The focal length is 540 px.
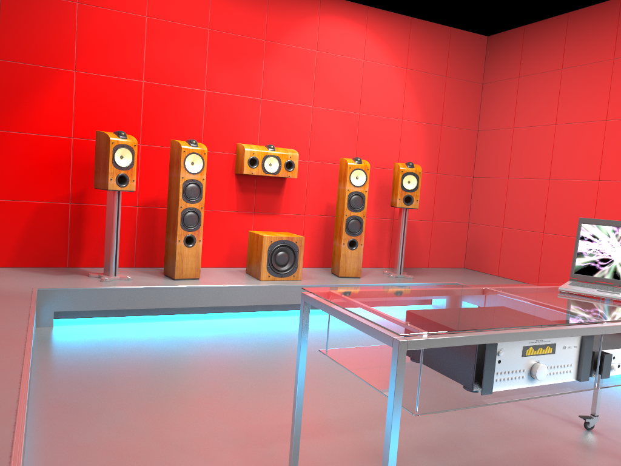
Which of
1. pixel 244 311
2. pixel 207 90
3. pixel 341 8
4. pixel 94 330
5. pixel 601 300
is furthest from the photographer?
pixel 341 8

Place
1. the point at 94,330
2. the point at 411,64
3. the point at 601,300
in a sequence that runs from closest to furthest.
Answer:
the point at 601,300, the point at 94,330, the point at 411,64

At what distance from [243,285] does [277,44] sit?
7.15 feet

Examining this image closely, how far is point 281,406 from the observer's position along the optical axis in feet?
8.17

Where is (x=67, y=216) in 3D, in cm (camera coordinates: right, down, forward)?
(-187, -13, 414)

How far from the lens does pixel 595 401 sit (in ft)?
8.08

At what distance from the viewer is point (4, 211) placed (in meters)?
3.95

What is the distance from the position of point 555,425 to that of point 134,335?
2443mm

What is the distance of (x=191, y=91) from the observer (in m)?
4.44

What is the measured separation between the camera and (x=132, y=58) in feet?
13.8

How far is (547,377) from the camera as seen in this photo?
1.57 metres

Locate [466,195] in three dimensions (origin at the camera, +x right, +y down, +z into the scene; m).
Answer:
(1.69, -0.41, 5.84)

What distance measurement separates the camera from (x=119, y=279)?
3862mm

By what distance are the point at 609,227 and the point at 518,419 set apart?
99cm

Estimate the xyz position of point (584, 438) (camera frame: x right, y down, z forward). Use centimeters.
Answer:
(122, 91, 238)

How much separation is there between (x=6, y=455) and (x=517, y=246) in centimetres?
481

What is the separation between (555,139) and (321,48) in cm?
230

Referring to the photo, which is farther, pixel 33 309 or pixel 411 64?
pixel 411 64

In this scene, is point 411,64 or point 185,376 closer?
point 185,376

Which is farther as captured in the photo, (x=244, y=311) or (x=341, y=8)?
(x=341, y=8)

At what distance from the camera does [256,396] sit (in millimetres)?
2580

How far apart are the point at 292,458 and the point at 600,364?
1.04 m

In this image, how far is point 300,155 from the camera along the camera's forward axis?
4936 mm
